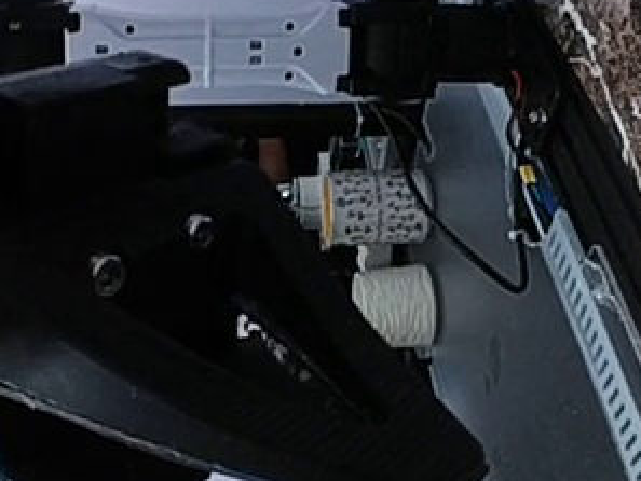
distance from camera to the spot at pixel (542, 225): 532 mm.
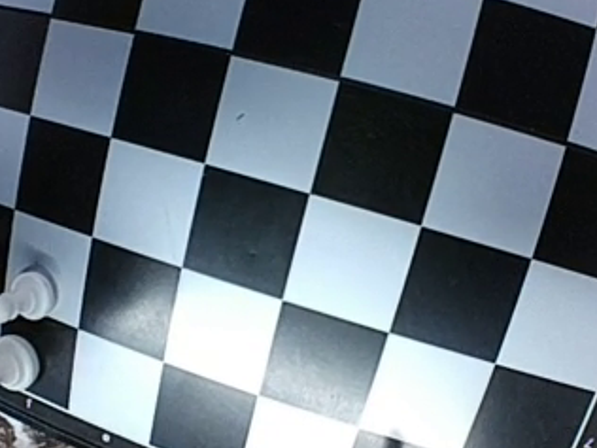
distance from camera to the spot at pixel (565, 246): 164 mm.
